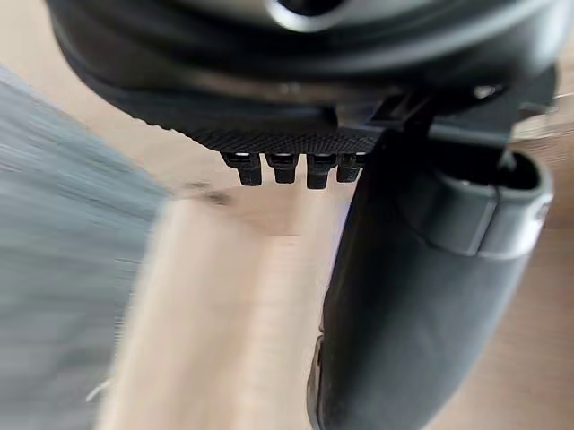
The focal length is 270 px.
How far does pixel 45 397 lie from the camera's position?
52.2 cm

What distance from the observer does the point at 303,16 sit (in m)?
0.04

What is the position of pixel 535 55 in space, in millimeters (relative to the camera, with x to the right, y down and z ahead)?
(36, -26, 40)

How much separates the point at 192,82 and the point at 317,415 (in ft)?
0.29

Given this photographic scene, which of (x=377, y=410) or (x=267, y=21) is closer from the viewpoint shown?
(x=267, y=21)

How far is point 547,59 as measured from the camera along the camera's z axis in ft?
0.14

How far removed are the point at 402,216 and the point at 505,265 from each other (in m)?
0.02

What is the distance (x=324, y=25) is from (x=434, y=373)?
68mm

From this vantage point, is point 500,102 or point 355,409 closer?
point 500,102

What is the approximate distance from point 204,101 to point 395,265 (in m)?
0.05

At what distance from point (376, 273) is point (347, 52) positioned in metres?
0.04

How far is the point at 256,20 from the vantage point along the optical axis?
38 millimetres

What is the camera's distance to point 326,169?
13.9 cm

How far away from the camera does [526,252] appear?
4.8 centimetres

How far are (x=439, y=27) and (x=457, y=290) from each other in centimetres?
4.3

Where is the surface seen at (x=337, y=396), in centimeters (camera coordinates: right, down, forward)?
(1.0, 4.3, 6.9)

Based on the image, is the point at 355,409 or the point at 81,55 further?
the point at 355,409

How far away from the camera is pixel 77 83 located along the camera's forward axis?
0.37 m

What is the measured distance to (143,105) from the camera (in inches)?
2.08

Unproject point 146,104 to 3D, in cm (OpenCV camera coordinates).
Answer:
(-3.0, -2.4, 5.3)

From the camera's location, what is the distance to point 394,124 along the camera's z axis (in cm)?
5.3
